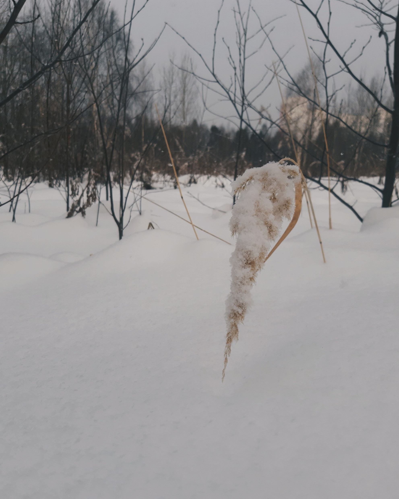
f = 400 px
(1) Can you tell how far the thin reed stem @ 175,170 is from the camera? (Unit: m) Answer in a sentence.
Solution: It's roughly 1.41 m from the lens.
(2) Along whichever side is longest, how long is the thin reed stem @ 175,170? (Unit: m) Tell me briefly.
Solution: About 0.50 m.
